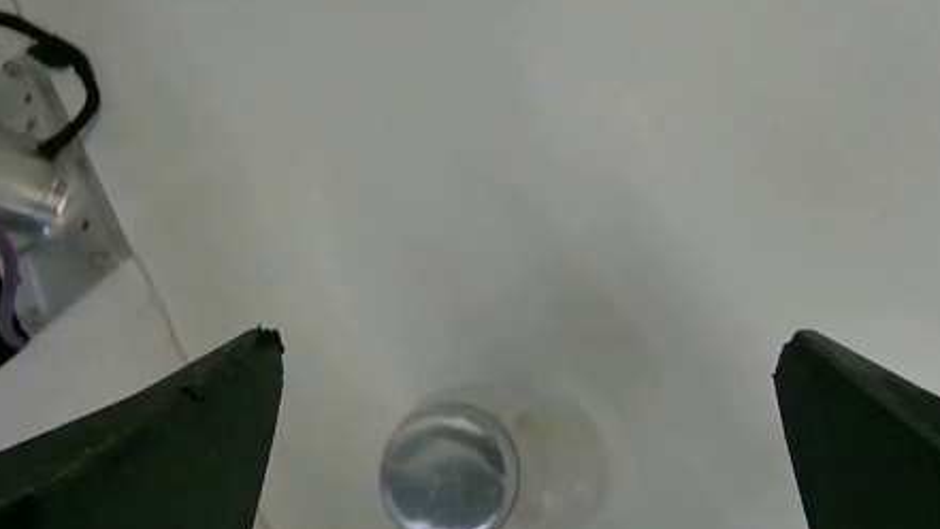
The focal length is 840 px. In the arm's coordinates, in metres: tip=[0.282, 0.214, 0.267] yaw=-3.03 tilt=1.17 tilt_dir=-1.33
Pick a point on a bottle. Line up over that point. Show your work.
Bottle: at (493, 472)
Going straight down, the gripper lands at: (708, 430)
Offset right in the picture ≈ -0.066 m
Offset up in the picture ≈ -0.019 m
Picture right, in the arm's axes = (cos(yaw), sin(yaw)) = (cos(-3.03), sin(-3.03)) = (-0.994, -0.111)
Picture up, in the arm's axes = (-sin(yaw), cos(yaw)) = (0.111, -0.994)
Move = offset right × picture right + offset up × picture up = -0.066 × (-0.994, -0.111) + (-0.019) × (0.111, -0.994) = (0.063, 0.026) m
Goal = tip + move = (0.282, 0.214) + (0.063, 0.026) = (0.345, 0.240) m
Distance to move = √(0.063² + 0.026²) = 0.068 m
Lined up already (within 0.02 m)? 0.068 ≥ 0.02, so no
